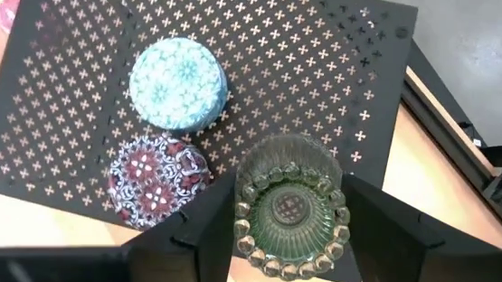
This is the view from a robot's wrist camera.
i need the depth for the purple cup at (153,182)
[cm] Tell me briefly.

The purple cup at (153,182) sits about 18.8 centimetres away.

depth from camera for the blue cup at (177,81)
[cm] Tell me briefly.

19.6 centimetres or so.

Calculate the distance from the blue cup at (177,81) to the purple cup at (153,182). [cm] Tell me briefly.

I get 6.7 centimetres.

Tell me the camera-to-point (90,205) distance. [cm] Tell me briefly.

Point (90,205) sits about 23.5 centimetres away.

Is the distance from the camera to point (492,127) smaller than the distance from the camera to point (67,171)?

No

